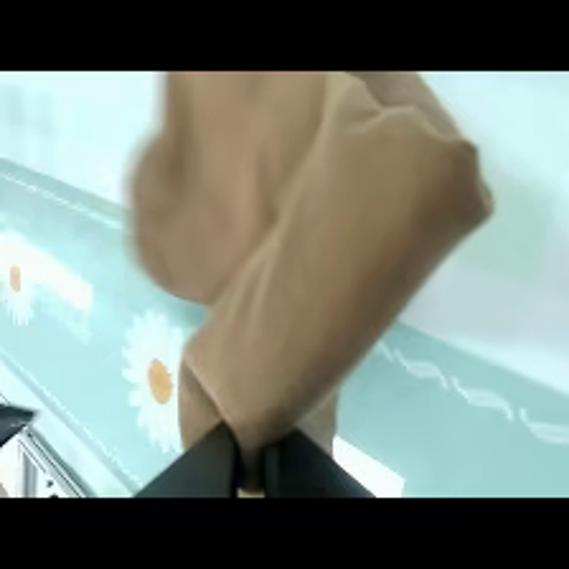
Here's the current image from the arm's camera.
Input: Which is farther away in this picture, the spot at column 69, row 120 or the spot at column 514, row 306?
Output: spot at column 69, row 120
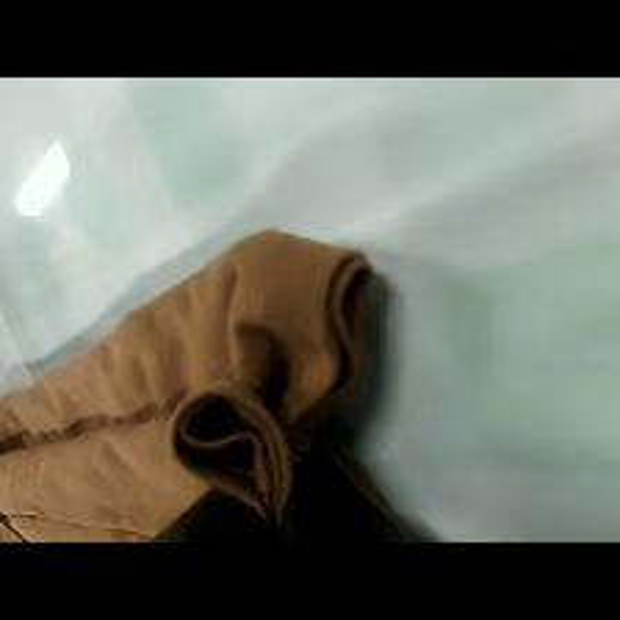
Input: Which is farther away in this picture, the spot at column 56, row 242 or the spot at column 430, row 447?
Output: spot at column 56, row 242
